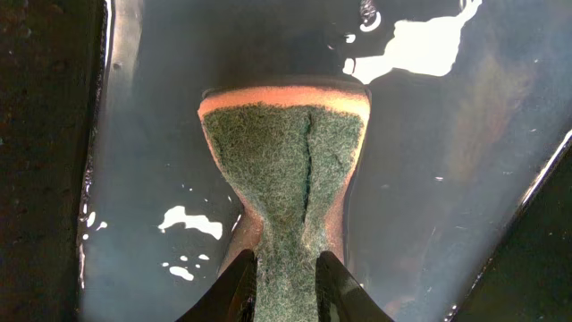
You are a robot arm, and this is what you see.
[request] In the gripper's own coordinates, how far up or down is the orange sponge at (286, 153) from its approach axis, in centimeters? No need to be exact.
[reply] up by 4 centimeters
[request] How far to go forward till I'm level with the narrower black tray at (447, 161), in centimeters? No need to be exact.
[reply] approximately 3 centimeters
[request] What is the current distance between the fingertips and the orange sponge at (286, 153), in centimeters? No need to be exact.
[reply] approximately 4 centimeters
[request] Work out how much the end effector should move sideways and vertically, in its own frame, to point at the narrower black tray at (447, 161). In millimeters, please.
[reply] right by 62 millimeters, then up by 24 millimeters
